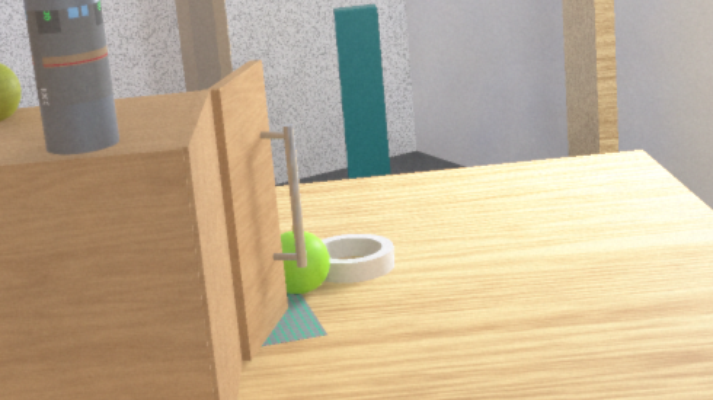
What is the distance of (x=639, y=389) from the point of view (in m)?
1.134

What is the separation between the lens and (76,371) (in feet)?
3.300

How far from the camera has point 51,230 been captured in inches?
38.17

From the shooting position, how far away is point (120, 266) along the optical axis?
98.0 centimetres

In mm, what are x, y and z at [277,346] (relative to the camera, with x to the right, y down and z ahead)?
(-82, 151, 1278)

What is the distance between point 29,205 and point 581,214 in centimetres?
83.8

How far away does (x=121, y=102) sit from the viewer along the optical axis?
1.142 metres

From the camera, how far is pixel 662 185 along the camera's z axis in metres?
1.691

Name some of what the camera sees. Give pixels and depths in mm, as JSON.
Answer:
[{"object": "bottle", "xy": [64, 19], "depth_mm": 936}]

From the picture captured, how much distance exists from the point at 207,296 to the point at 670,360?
0.455 m

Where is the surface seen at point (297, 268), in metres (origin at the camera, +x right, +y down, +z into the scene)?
(-0.065, 0.076, 1.376)

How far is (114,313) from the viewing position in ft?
3.254

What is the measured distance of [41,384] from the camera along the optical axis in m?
1.008
